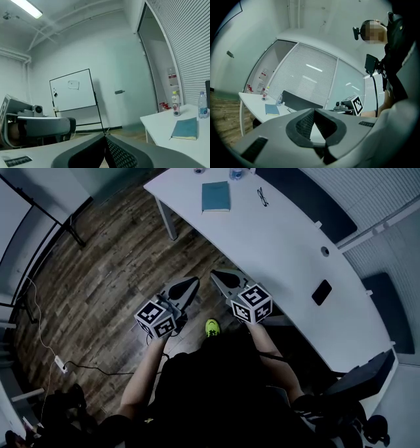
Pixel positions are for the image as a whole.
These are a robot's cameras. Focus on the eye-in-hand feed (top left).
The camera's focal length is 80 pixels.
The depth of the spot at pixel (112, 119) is 210.6 cm.
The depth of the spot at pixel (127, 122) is 179.7 cm.
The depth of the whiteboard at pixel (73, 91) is 197.2 cm.
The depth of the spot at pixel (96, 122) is 207.3 cm.
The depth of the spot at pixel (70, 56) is 235.7 cm.
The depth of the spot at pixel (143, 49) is 180.6 cm.
